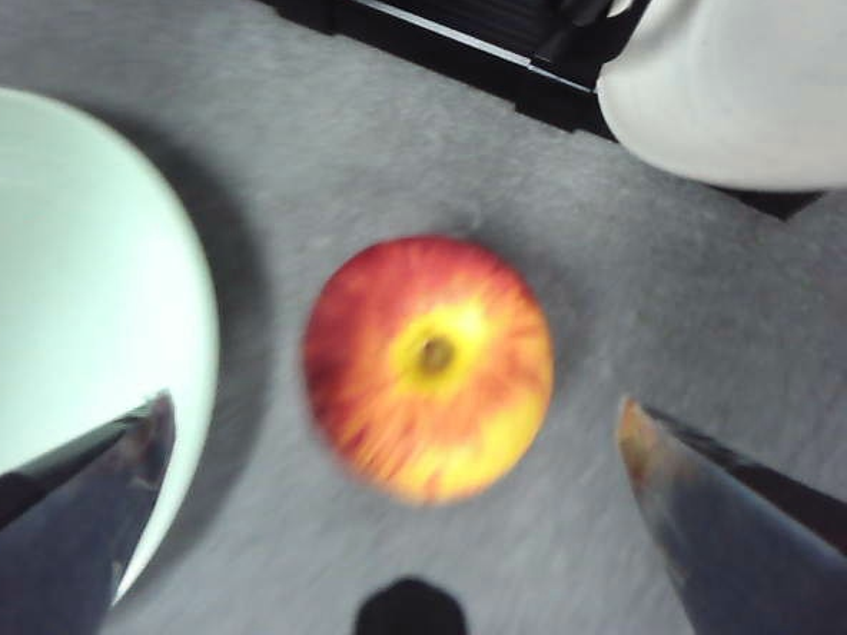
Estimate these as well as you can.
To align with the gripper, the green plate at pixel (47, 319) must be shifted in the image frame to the right.
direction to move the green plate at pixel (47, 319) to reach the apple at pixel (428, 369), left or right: right
